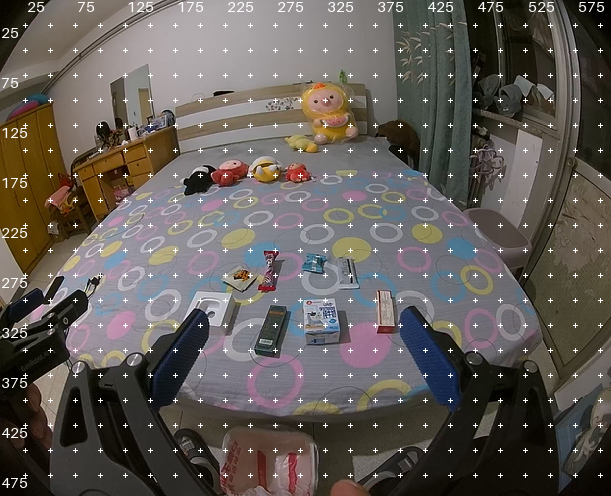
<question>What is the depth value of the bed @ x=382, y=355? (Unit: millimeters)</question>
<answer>388</answer>
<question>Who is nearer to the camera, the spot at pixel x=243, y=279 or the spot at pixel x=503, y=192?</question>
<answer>spot at pixel x=243, y=279</answer>
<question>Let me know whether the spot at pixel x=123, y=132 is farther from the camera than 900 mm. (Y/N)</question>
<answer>Y</answer>
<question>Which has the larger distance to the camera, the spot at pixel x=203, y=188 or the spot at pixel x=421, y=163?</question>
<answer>spot at pixel x=421, y=163</answer>
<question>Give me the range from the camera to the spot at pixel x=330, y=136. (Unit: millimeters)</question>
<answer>1629</answer>
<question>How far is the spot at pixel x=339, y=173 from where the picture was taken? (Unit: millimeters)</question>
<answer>1154</answer>
